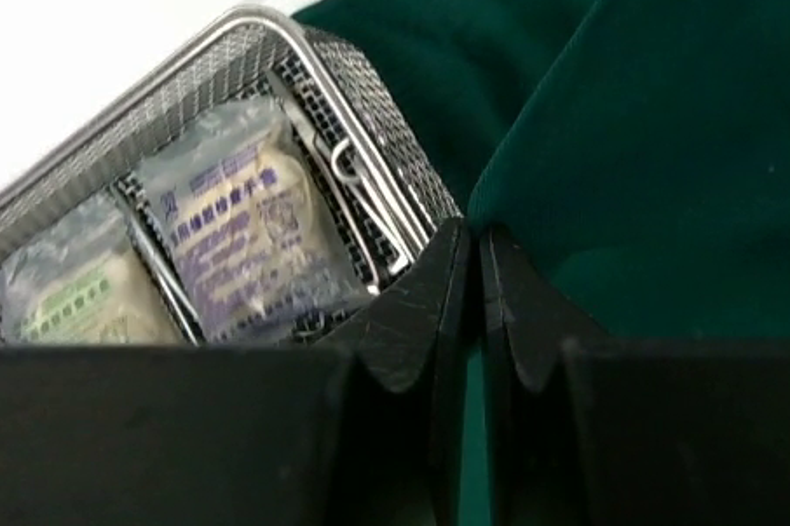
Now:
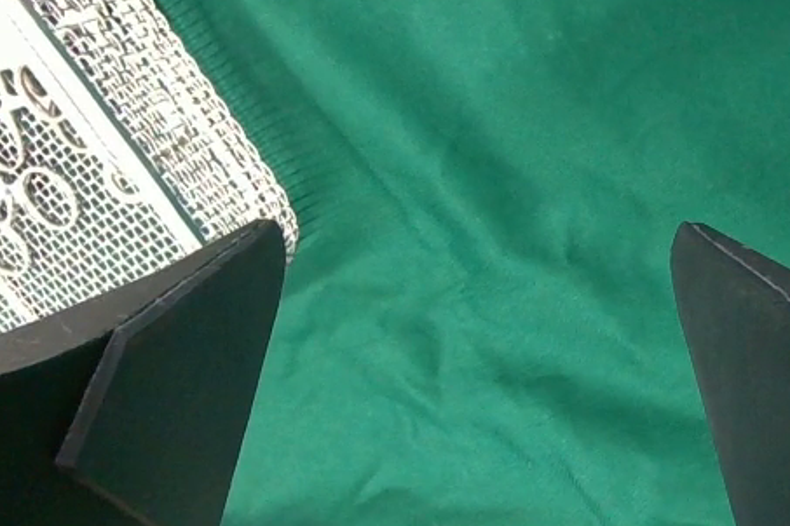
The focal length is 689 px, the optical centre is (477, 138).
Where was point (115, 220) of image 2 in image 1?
hidden
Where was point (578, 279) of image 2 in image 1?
out of view
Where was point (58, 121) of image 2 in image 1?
hidden
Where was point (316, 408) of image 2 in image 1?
out of view
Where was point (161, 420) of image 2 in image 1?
on the gripper
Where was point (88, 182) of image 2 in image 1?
hidden
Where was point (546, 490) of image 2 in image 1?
out of view
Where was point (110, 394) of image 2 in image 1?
on the gripper
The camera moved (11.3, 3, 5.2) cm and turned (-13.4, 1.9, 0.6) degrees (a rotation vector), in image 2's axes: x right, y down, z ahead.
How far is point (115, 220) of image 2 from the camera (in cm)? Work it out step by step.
In image 1: hidden, so can't triangulate
Depth by eye ≈ 29.8 cm
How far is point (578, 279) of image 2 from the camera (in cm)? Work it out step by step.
In image 1: out of view, so can't triangulate
Depth by eye ≈ 26.0 cm
